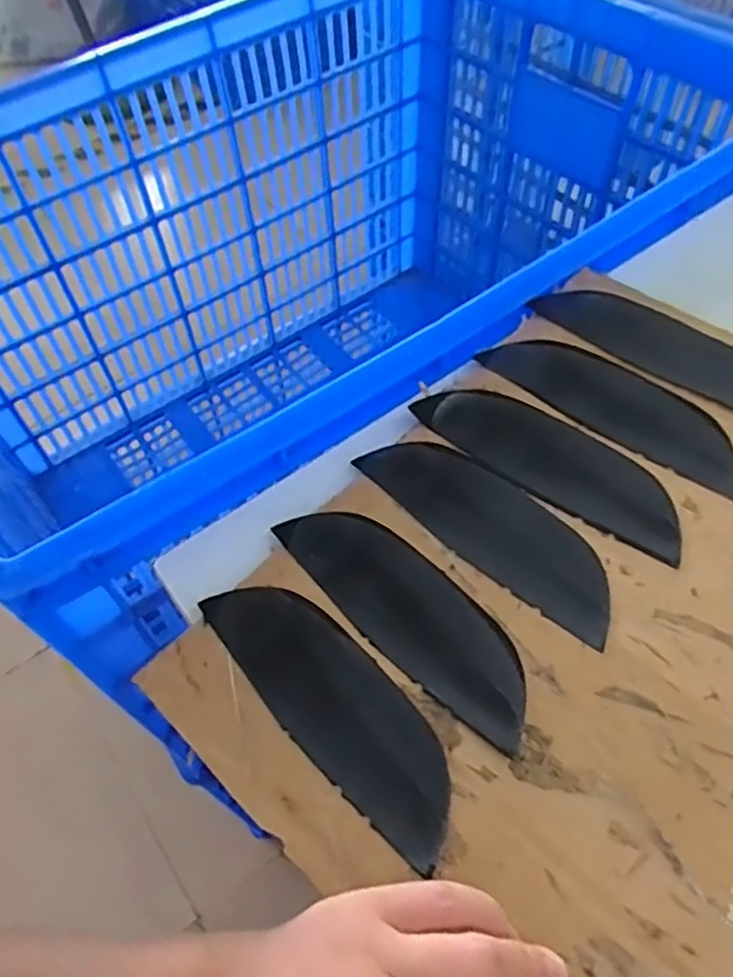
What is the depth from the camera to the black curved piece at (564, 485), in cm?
34.5
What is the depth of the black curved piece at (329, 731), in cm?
29.2
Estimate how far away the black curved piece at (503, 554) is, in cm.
33.0
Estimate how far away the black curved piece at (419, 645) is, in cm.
30.9
